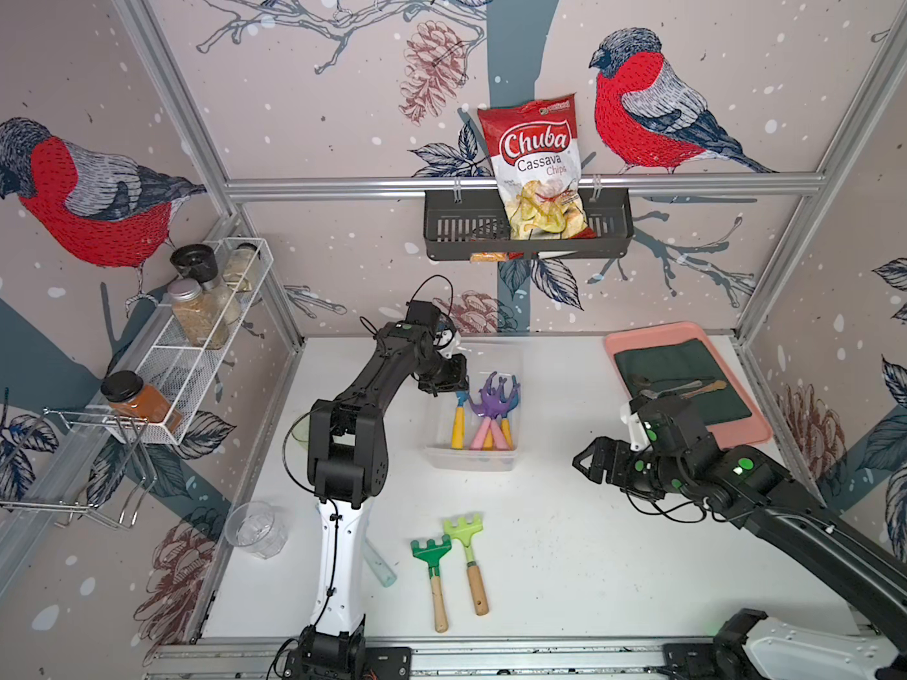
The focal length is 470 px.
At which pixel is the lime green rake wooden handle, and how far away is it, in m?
(465, 530), 0.903 m
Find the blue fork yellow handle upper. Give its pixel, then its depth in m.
(507, 407), 1.052 m
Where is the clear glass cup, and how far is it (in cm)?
(257, 527), 89.5 cm
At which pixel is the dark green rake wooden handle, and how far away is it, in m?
(432, 554), 0.869 m
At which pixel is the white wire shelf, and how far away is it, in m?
(204, 317), 0.735 m
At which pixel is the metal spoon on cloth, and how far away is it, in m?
(646, 393), 1.089 m
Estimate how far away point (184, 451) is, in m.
0.859
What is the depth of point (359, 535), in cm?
64.4
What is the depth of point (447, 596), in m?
0.821
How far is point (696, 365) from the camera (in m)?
1.159
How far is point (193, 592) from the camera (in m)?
0.868
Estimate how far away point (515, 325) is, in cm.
126.6
